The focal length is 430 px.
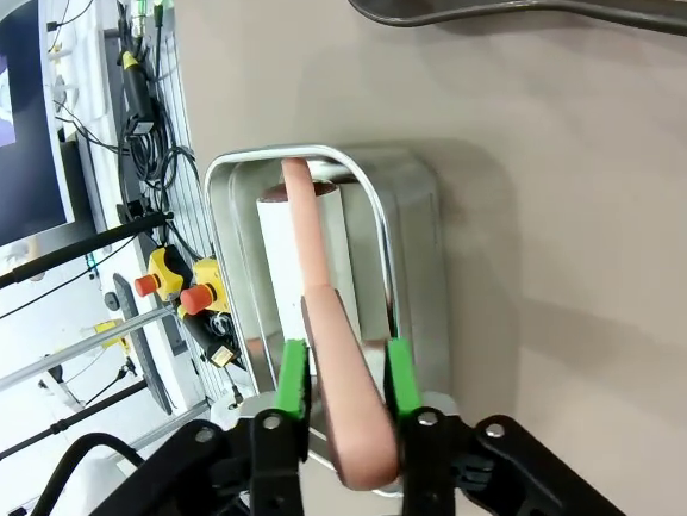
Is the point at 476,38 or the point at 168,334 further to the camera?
the point at 168,334

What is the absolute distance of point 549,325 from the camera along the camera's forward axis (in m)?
0.176

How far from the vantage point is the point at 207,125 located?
1.038 ft

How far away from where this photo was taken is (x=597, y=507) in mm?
68

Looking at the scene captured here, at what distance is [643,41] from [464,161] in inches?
3.67

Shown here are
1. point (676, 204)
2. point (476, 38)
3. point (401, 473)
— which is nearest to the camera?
point (401, 473)

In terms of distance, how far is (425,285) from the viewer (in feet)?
0.616

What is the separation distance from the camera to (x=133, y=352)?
123.9cm

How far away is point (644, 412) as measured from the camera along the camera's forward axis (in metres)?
0.151

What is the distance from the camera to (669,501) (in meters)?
0.146

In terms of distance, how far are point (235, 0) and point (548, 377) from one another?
293 mm

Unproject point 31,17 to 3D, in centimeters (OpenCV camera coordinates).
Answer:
(-66.1, -50.2, 63.1)

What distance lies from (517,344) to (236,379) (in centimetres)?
68.3

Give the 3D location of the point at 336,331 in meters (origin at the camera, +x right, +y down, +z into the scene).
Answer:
(-0.002, 0.025, 0.143)

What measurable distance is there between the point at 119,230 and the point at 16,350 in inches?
43.70

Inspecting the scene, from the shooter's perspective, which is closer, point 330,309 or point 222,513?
point 222,513

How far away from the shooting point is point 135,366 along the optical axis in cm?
132.7

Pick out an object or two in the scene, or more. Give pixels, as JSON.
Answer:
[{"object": "white roller", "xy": [293, 244]}]
